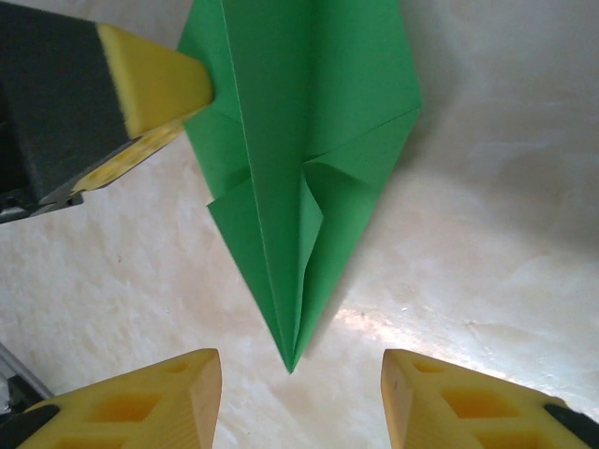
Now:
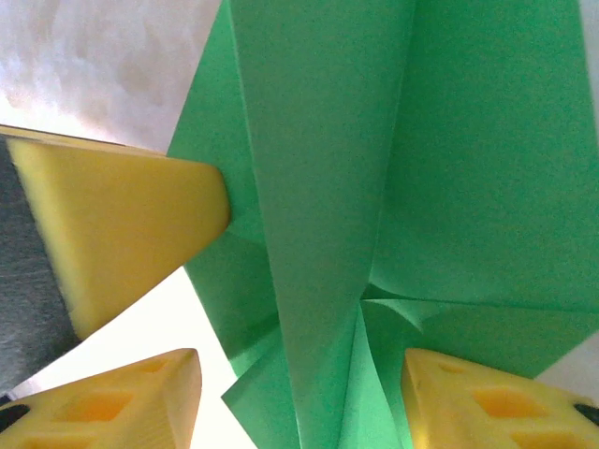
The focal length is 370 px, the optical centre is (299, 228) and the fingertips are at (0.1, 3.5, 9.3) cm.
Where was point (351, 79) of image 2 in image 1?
[285, 14]
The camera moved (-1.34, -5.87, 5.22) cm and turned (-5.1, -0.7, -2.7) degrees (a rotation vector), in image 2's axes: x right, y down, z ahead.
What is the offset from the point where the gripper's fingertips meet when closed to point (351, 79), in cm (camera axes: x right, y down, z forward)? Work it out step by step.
Same point in image 1: (285, 14)
Lens distortion: small
With the camera's turn undone = (285, 14) rotated by (5.1, 0.7, 2.7) degrees = (300, -33)
Parallax in y = -33 - 79 = -112 px
Pixels from centre = -33 - 228 = -261 px
Depth = (focal length * move down - pixels from centre * move ahead) / parallax = (370 * (-5.87) - (-261) * 5.22) / (-112) = (-2171.9 - (-1362.42)) / (-112) = -809.48 / (-112) = 7.2 cm
Right of the camera = (x - centre x) * depth / focal length = (351 - 299) * 7.2 / 370 = 1.0 cm
Down from the camera = (y - centre y) * depth / focal length = (79 - 228) * 7.2 / 370 = -2.9 cm
Offset = (right, down, depth) - fingertips = (1.0, -2.9, 7.2) - (0.1, 3.5, 9.3) = (0.9, -6.4, -2.1) cm
Is that point where the fingertips would close? no
